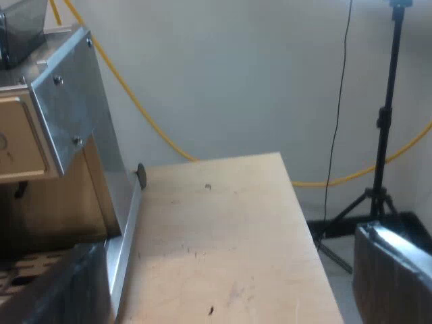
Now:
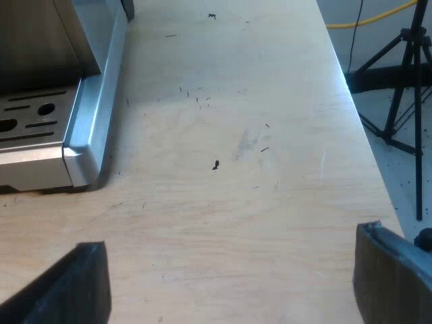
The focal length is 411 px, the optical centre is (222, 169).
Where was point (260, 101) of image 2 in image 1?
[246, 257]
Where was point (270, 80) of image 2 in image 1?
[254, 240]
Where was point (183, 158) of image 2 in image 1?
[184, 305]
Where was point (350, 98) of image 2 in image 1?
[317, 256]
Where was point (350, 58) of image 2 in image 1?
[325, 211]
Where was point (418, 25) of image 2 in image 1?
[379, 186]
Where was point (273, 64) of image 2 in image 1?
[256, 226]
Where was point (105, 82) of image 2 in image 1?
[125, 242]
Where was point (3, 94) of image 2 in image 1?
[42, 251]
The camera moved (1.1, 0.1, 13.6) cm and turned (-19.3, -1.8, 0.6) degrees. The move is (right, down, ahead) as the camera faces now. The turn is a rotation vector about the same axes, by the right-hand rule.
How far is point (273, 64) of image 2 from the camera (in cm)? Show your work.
Same point in image 1: (256, 226)
Lens distortion: small
With the camera's turn undone = (256, 226) rotated by (19.3, 1.8, -0.6) degrees = (269, 86)
Shift in y = 86 - 64 = 22 px
Pixels from centre = 86 - 169 = -83 px
Depth = (focal length · move down - pixels from centre · move ahead) / shift = (411 · 0.1 - (-83) · 13.6) / 22 = (41.1 - (-1128.8)) / 22 = 1169.9 / 22 = 53.2 cm
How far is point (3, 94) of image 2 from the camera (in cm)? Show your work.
Same point in image 1: (42, 251)
Lens distortion: small
With the camera's turn undone = (42, 251) rotated by (19.3, 1.8, -0.6) degrees = (59, 113)
Shift in x = 59 - 3 = 56 px
Pixels from centre = 59 - 222 = -163 px
Depth = (focal length · move right - pixels from centre · move ahead) / shift = (411 · 1.1 - (-163) · 13.6) / 56 = (452.1 - (-2216.8)) / 56 = 2668.9 / 56 = 47.7 cm
